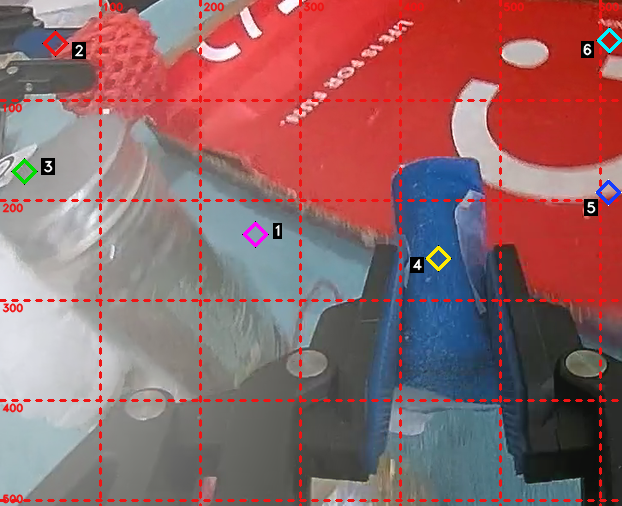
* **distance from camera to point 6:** 28 cm
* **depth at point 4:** 12 cm
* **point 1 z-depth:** 30 cm
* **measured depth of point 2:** 27 cm
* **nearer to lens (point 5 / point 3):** point 3
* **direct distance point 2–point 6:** 35 cm
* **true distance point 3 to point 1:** 15 cm
